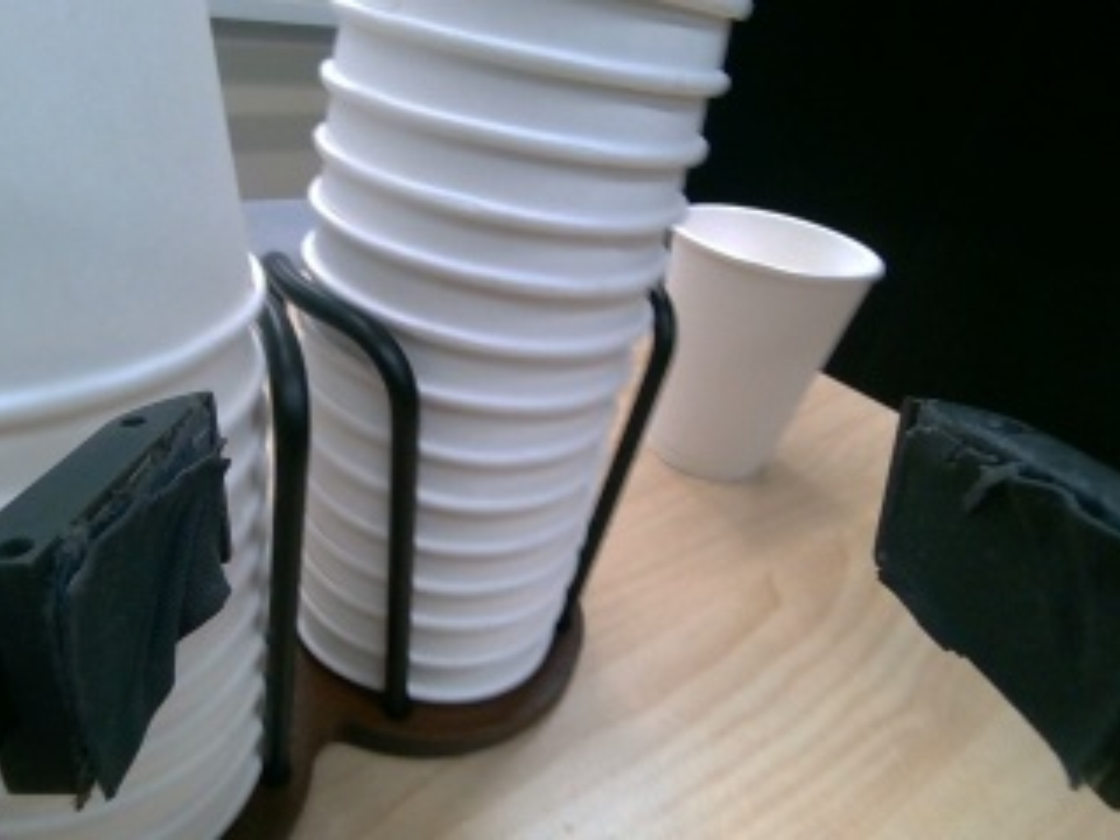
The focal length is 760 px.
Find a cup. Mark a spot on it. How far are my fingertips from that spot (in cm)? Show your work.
Where the fingertips would meet: at (540, 470), depth ≈ 11.4 cm
Cup: at (771, 278), depth ≈ 29.6 cm
Forward = object depth − fingertip depth = 29.6 − 11.4 = 18.2 cm
Right of the fingertips ≈ 10.6 cm
Down from the fingertips ≈ -6.3 cm
Distance = √(forward² + right² + down²) = √(18.2² + 10.6² + (-6.3)²) = 22.0 cm
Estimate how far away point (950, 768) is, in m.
0.239
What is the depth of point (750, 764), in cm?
22.9
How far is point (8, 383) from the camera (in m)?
0.097
